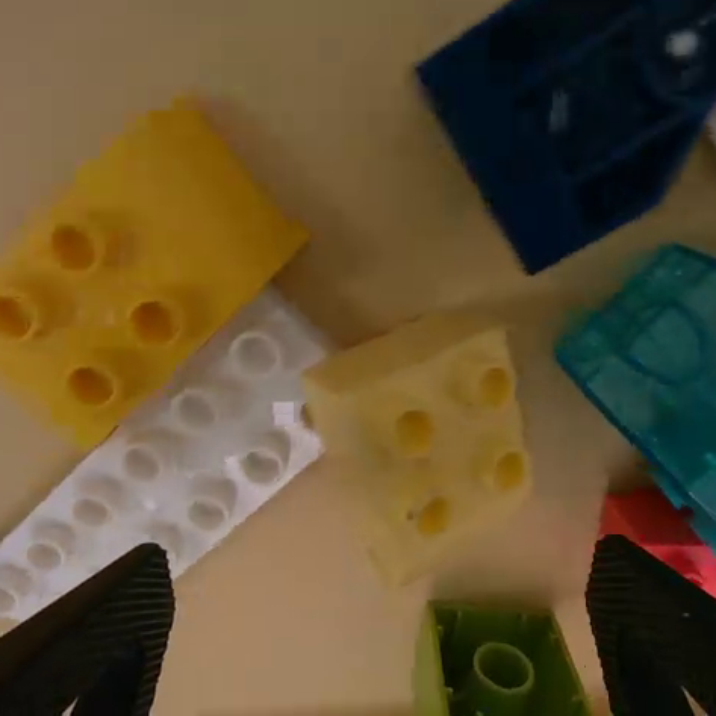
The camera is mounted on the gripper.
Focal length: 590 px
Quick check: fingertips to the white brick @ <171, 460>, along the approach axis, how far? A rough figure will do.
roughly 3 cm
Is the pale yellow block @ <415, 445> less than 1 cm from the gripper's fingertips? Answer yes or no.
no
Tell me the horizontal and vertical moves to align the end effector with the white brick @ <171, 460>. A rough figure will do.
left 4 cm and up 0 cm
